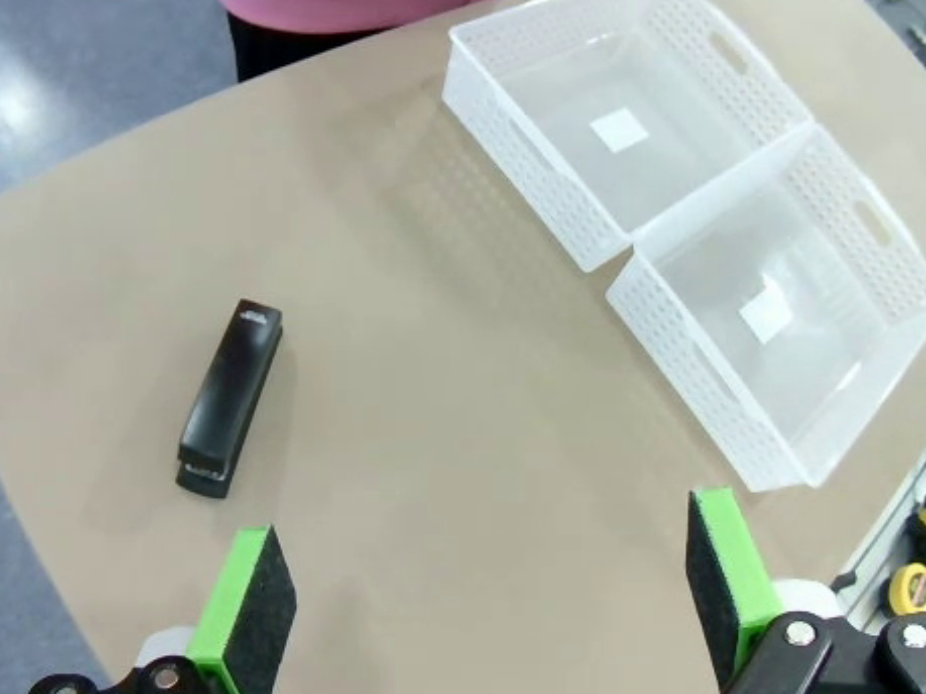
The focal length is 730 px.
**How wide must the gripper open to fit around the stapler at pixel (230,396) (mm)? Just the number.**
32

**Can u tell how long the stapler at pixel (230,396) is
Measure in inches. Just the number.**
4.8

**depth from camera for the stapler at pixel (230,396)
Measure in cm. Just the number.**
40.2

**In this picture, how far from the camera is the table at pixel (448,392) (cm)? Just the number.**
49.2

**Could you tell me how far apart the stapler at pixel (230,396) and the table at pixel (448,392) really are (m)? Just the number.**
0.154

